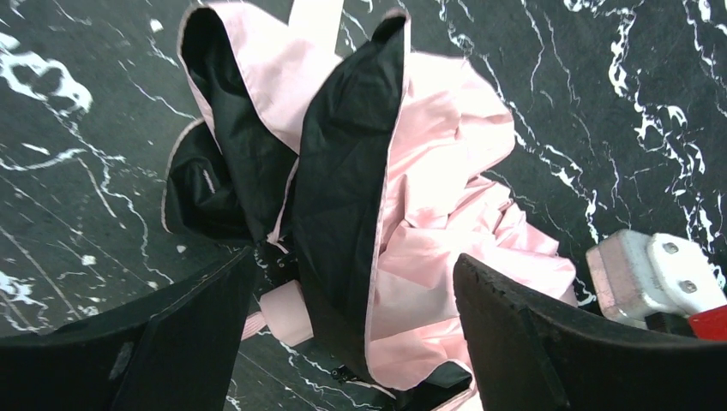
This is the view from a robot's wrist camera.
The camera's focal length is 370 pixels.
To be level with the pink fabric @ (442,116), the gripper must still advance 45 mm.
To line up with the pink fabric @ (442,116), the gripper must shift right.
